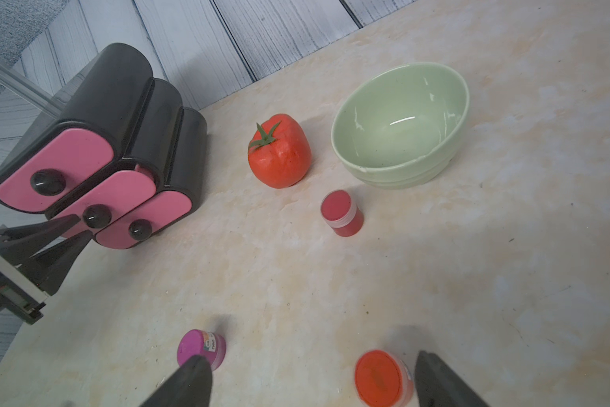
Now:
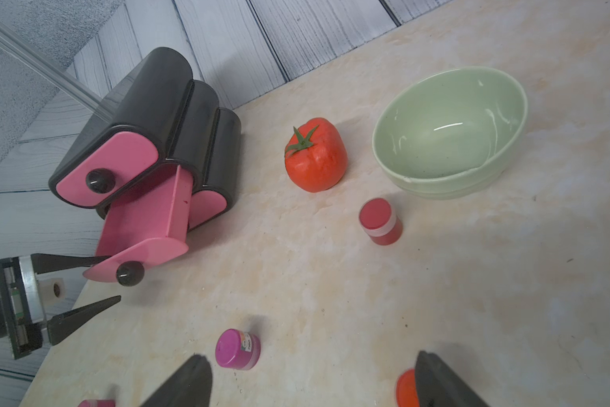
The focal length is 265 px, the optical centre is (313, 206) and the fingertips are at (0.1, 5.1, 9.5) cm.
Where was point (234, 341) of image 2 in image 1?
[196, 342]
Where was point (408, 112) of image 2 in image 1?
[365, 107]
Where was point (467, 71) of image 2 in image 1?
[415, 67]
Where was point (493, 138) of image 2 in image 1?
[442, 130]
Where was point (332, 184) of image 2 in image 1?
[297, 180]
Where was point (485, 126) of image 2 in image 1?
[435, 119]
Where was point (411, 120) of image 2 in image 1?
[369, 115]
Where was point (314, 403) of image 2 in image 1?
[279, 397]
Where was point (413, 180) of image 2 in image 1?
[368, 170]
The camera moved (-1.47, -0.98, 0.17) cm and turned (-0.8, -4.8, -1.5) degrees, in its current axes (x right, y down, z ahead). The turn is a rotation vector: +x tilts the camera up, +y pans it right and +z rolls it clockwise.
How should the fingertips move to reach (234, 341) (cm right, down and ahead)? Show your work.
Same point in image 1: (196, 342)
Lens distortion: small
Corrected for the turn = (196, 342) rotated by (0.8, 4.8, 1.5) degrees = (219, 330)
Shift in x = 219 - 234 = -15 px
Pixels from centre = 219 - 313 = -94 px
Depth = (focal length * move right - pixels from centre * move ahead) / shift = (265 * (-1.47) - (-94) * 0.17) / (-15) = (-389.55 - (-15.98)) / (-15) = -373.57 / (-15) = 24.9 cm
Right of the camera ≈ -7.5 cm
Down from the camera ≈ 11.8 cm
From the fingertips = (right, down, depth) - fingertips = (-7.5, 11.8, 24.9) - (0.1, 5.1, 9.5) = (-7.6, 6.7, 15.4) cm
Between the fingers? no
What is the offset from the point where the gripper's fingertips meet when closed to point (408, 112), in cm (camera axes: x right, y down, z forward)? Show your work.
Same point in image 1: (365, 107)
Lens distortion: small
Corrected for the turn = (365, 107) rotated by (0.8, 4.8, 1.5) degrees = (392, 102)
Shift in x = 392 - 408 = -16 px
Pixels from centre = 392 - 313 = 79 px
Depth = (focal length * move right - pixels from centre * move ahead) / shift = (265 * (-1.47) - 79 * 0.17) / (-16) = (-389.55 - 13.43) / (-16) = -402.98 / (-16) = 25.2 cm
Right of the camera ≈ 9.0 cm
Down from the camera ≈ -8.3 cm
From the fingertips = (right, down, depth) - fingertips = (9.0, -8.3, 25.2) - (0.1, 5.1, 9.5) = (8.9, -13.4, 15.7) cm
Between the fingers? no
